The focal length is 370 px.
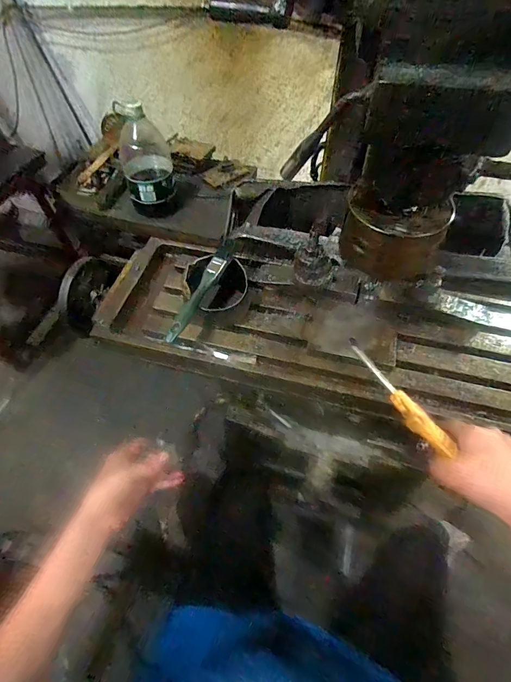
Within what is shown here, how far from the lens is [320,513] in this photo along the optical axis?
0.645 meters

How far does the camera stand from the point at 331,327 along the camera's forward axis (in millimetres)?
570

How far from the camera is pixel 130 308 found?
2.157 feet

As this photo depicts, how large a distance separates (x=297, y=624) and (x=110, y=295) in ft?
1.927

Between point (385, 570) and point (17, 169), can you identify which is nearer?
point (385, 570)

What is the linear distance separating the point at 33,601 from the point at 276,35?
65.84 inches

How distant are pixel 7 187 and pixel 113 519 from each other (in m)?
1.452

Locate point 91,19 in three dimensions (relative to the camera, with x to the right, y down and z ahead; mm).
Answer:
(-662, -1293, 1472)

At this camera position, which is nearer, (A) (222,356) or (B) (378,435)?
(A) (222,356)

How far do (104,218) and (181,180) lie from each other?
0.369 m

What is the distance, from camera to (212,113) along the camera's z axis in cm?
162.4

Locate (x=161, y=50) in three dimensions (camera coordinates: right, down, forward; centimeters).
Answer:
(-38.0, -116.9, 147.3)

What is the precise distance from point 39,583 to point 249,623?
30.6 cm

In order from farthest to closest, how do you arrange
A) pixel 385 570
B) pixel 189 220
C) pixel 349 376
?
pixel 189 220 → pixel 385 570 → pixel 349 376

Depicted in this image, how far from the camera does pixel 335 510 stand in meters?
0.645

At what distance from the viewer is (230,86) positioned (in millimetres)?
1511

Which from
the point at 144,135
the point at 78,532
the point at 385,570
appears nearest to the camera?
the point at 78,532

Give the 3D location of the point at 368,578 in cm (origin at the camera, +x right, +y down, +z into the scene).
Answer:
(19.5, 40.8, 62.8)

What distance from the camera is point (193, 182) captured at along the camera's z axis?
1.465m

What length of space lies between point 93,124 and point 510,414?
7.216 feet

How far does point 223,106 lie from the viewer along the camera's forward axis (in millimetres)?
1582

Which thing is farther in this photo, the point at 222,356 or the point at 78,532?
the point at 222,356

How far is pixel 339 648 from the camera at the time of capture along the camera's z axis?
0.496m
